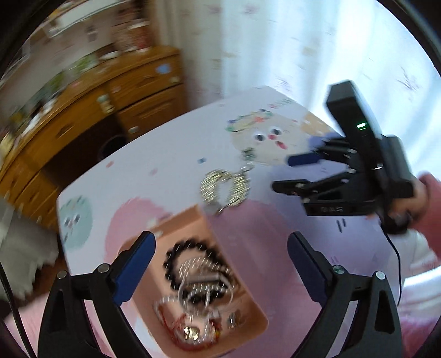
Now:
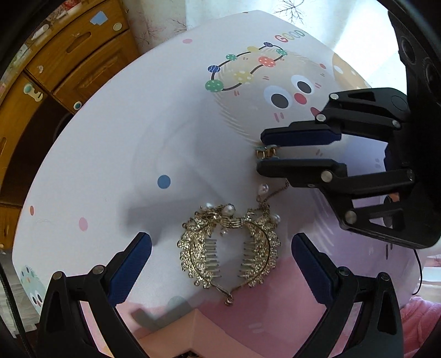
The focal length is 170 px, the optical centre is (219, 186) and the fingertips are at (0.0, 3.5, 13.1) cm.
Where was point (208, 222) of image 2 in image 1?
[216, 175]
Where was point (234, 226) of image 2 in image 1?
[228, 179]
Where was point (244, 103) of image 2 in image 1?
[241, 137]
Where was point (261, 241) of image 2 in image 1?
[239, 186]
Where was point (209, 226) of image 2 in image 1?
[217, 177]
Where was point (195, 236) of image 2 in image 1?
[210, 179]
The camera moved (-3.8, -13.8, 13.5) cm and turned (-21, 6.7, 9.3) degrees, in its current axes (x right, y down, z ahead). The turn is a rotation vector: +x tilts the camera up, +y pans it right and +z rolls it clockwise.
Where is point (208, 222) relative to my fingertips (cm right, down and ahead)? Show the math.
Match in image 1: (216, 175)
Lens distortion: small
Without the rotation = (216, 175) rotated by (21, -6.7, -9.3) degrees = (187, 110)
Disparity in y = 110 − 222 = -112 px
Pixels from centre = 110 − 186 = -76 px
Depth = (focal length × move down − pixels from centre × move ahead) ÷ disparity = (170 × (-13.8) − (-76) × 13.5) ÷ (-112) = (-2346 − (-1026)) ÷ (-112) = -1320 ÷ (-112) = 11.8 cm
Right of the camera = (x − centre x) × depth ÷ focal length = (208 − 219) × 11.8 ÷ 170 = -0.8 cm
Down from the camera = (y − centre y) × depth ÷ focal length = (222 − 186) × 11.8 ÷ 170 = 2.5 cm
Offset = (right, down, depth) − fingertips = (-0.8, 2.5, 11.8) − (0.0, 3.5, 13.1) = (-0.8, -1.0, -1.3) cm
Between the fingers? maybe
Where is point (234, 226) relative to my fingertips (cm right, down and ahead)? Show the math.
Match in image 1: (228, 179)
Lens distortion: small
Without the rotation = (228, 179) rotated by (21, -6.7, -9.3) degrees = (201, 113)
Disparity in y = 113 − 226 = -113 px
Pixels from centre = 113 − 186 = -73 px
Depth = (focal length × move down − pixels from centre × move ahead) ÷ disparity = (170 × (-13.8) − (-73) × 13.5) ÷ (-113) = (-2346 − (-985.5)) ÷ (-113) = -1360.5 ÷ (-113) = 12.0 cm
Right of the camera = (x − centre x) × depth ÷ focal length = (234 − 219) × 12.0 ÷ 170 = 1.1 cm
Down from the camera = (y − centre y) × depth ÷ focal length = (226 − 186) × 12.0 ÷ 170 = 2.8 cm
Offset = (right, down, depth) − fingertips = (1.1, 2.8, 12.0) − (0.0, 3.5, 13.1) = (1.1, -0.7, -1.1) cm
Between the fingers? yes
